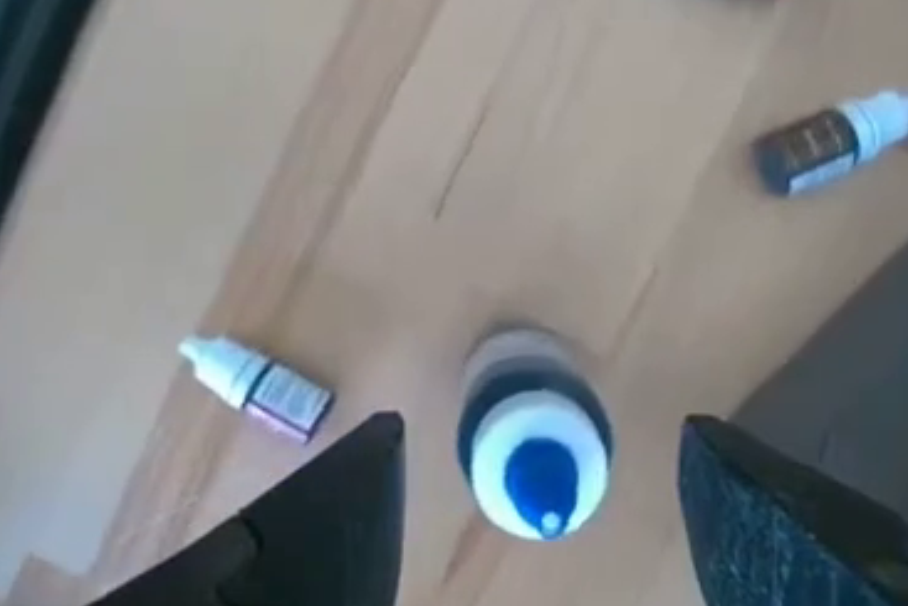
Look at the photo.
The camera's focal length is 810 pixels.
The forward offset of the bottle at pixel (x=817, y=149) from the gripper's fingertips along the gripper's axis is 13 cm.
Seen from the wrist camera, the bottle at pixel (x=817, y=149) is offset from the fingertips by 9 cm to the right.
In the camera picture, the vertical way to aim at the bottle at pixel (x=817, y=149) is up.
